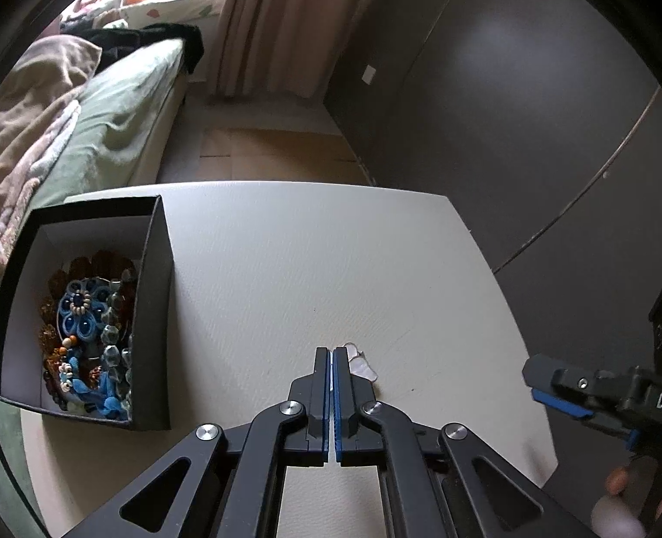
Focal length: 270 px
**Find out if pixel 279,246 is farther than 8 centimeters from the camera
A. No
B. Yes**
B. Yes

